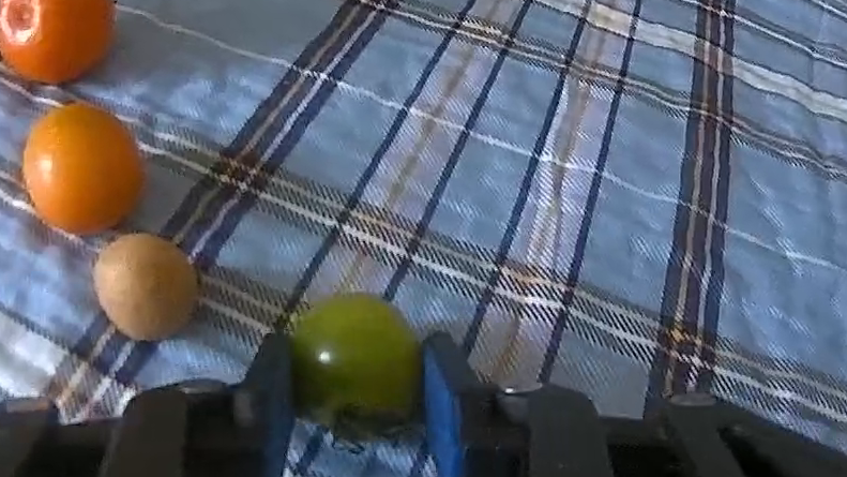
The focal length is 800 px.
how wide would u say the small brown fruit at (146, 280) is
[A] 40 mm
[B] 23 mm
[B]
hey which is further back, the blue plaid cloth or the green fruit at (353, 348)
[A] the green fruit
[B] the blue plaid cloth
[B]
